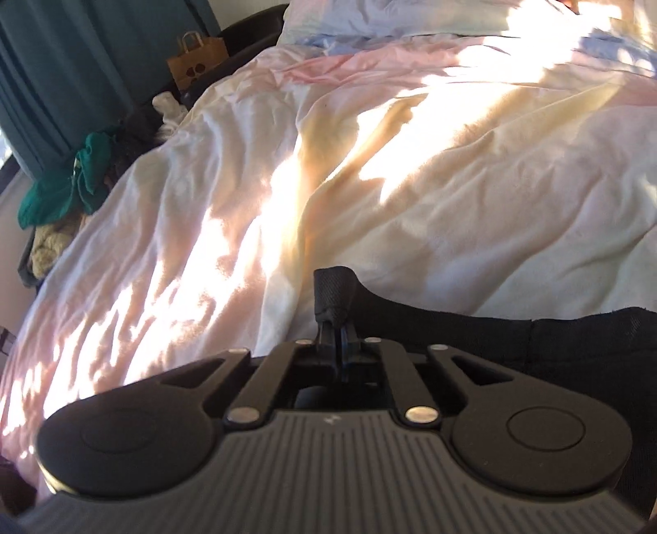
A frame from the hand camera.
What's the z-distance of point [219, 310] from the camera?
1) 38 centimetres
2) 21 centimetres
2) 21 centimetres
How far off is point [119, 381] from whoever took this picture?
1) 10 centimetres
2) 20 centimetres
2) 20 centimetres
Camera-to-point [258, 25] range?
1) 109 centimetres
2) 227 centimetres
1) 109 centimetres
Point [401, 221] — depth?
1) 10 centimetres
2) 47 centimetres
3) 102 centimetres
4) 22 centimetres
4) 22 centimetres
